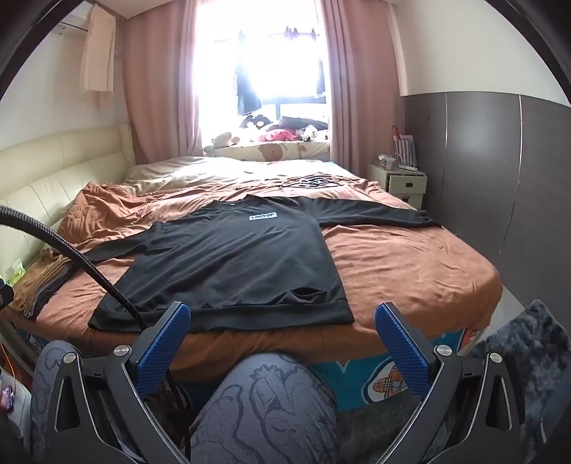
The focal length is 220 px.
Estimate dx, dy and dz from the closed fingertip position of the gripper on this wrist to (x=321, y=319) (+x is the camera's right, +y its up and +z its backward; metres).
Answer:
(0.057, -0.083, -0.207)

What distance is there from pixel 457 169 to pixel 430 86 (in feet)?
2.592

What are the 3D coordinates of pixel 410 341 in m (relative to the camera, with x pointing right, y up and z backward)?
(0.058, -0.045, -0.085)

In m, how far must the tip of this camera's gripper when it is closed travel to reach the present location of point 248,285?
0.296

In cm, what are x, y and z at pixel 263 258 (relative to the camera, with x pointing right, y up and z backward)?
(-4.4, -3.6, -50.5)

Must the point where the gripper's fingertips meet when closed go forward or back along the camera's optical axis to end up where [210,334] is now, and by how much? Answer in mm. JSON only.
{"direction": "forward", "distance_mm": 192}

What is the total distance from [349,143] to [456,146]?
3.101 feet

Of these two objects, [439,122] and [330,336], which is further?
[439,122]

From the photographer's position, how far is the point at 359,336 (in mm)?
332

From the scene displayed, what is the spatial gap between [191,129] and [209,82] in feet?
1.926

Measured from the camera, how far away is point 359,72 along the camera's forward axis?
1547 mm

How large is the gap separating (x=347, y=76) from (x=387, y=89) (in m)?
0.416

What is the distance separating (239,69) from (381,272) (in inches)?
91.55

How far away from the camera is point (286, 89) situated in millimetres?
2032

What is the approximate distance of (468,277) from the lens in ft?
1.294

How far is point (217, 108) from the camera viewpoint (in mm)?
1838

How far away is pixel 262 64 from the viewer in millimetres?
1871

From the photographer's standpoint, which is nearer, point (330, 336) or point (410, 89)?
point (330, 336)

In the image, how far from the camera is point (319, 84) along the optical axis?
2.001 metres

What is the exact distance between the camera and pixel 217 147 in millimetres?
1831

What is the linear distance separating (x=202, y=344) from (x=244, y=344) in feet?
0.218

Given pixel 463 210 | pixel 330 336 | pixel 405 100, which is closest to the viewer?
pixel 330 336

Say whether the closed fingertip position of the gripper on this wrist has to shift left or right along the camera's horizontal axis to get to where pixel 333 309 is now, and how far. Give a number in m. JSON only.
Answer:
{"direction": "right", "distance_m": 0.080}

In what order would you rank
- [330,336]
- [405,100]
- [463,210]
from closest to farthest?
[330,336], [463,210], [405,100]

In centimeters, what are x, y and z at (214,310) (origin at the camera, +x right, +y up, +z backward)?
(-11.4, -11.2, -35.0)

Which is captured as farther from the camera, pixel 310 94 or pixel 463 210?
pixel 310 94

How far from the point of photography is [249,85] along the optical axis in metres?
1.884
